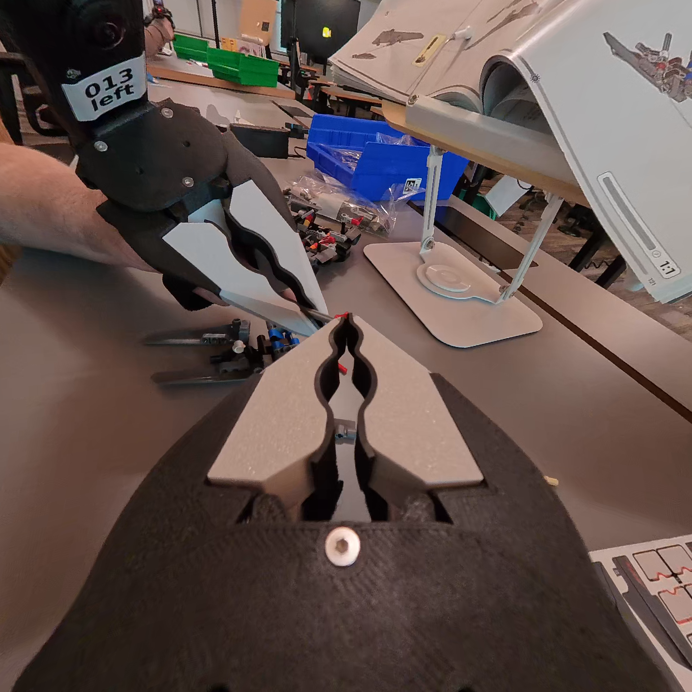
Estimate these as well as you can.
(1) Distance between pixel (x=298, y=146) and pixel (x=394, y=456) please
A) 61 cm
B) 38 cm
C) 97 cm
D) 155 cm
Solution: C
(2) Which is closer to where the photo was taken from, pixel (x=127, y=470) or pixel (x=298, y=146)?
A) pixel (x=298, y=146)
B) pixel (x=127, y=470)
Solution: B
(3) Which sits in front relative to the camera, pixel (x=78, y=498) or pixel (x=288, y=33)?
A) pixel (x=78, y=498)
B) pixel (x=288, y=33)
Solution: A
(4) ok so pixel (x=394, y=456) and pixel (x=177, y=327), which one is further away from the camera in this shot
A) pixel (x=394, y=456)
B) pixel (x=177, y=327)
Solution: B
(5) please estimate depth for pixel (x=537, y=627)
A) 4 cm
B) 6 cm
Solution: A
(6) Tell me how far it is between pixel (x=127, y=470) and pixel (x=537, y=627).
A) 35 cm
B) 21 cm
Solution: B
